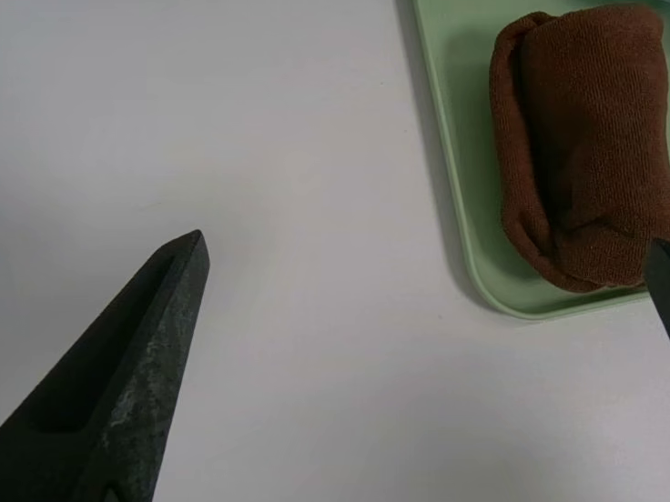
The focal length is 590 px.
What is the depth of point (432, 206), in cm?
30.5
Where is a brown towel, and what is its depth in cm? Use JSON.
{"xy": [580, 65], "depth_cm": 25.4}
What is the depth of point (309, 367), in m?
0.289
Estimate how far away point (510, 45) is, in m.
0.275
